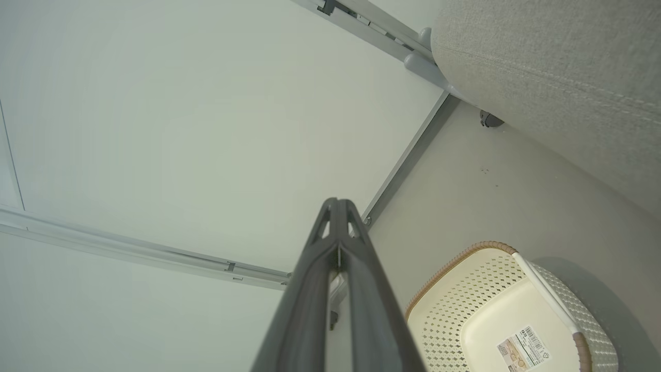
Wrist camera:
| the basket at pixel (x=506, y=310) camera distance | 46.7 cm |
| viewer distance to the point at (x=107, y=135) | 73.1 cm |
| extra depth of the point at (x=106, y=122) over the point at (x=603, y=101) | 54.6 cm |
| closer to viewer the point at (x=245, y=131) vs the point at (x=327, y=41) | the point at (x=327, y=41) |
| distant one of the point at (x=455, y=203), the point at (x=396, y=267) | the point at (x=396, y=267) |
